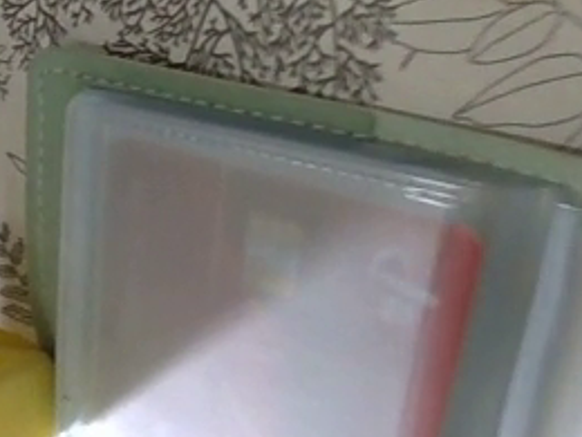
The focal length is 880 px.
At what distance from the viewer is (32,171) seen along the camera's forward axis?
15.5 cm

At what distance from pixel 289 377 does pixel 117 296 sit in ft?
0.102

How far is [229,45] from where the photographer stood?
129mm

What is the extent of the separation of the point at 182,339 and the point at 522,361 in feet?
0.156

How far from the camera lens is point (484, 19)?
0.367 feet

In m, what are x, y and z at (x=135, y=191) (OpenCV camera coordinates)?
(-0.023, -0.004, 0.126)

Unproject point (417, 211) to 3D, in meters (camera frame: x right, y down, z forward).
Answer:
(0.014, -0.001, 0.108)

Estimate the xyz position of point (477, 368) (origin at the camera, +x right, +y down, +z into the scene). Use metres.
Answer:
(0.022, 0.018, 0.111)

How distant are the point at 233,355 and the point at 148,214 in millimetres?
24

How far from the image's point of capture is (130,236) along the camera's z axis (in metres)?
0.129

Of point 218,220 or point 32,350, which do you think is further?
point 32,350

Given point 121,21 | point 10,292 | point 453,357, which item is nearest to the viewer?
point 453,357

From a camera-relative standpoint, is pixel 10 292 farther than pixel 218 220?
Yes

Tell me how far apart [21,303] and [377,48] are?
0.087 meters

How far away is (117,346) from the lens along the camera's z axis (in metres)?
0.137

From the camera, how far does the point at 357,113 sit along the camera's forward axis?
121 mm

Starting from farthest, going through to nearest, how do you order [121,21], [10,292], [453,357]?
[10,292], [121,21], [453,357]

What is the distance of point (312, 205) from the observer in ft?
0.374

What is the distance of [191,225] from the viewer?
0.123 metres

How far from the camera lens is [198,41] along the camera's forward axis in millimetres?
131

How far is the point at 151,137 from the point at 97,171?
0.042 ft

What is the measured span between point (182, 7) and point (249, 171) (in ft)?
0.102

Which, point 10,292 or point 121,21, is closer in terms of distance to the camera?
point 121,21
